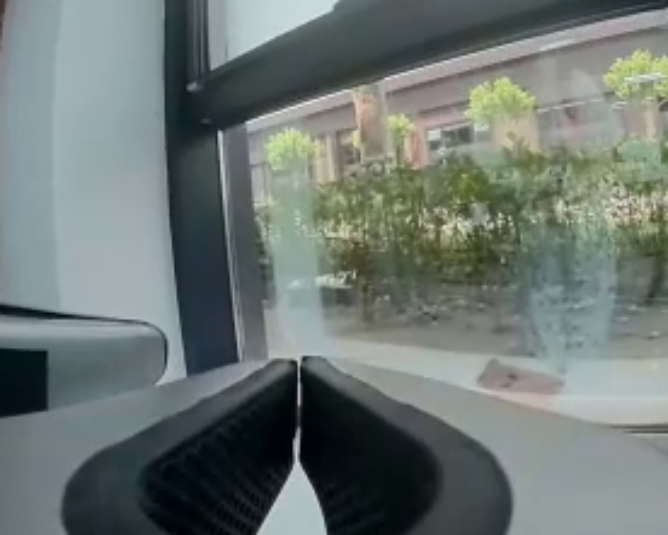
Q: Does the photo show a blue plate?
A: No.
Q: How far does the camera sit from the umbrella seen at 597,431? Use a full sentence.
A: I can't spot any umbrella.
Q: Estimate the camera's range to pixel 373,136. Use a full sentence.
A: The distance from the camera to pixel 373,136 is 23.1 inches.
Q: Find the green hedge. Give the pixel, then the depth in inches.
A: 502,206, 19.7 inches
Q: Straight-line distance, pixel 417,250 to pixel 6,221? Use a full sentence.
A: The distance of pixel 417,250 from pixel 6,221 is about 47.7 inches.
